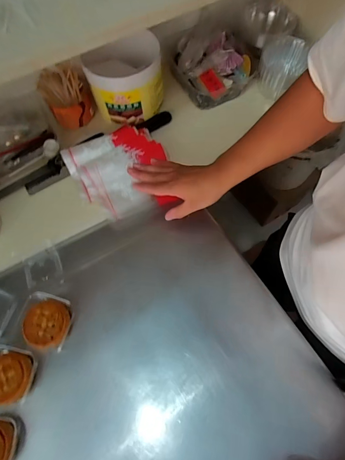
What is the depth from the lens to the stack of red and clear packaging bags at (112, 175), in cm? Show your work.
Edge pixels: (79, 186), (165, 152)
Physical span across the view ≈ 17.3 cm
Apparent span = √((165 − 79)² + (186 − 152)²) = 92 px
Focal length ≈ 270 px
Depth = focal length × physical span ÷ apparent span = 270 × 17.3 ÷ 92 = 50.8 cm
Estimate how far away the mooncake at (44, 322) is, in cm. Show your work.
Edge pixels: (44, 292), (44, 350)
Physical span across the view ≈ 9.2 cm
Apparent span = 350 − 292 = 58 px
Depth = focal length × physical span ÷ apparent span = 270 × 9.2 ÷ 58 = 42.8 cm
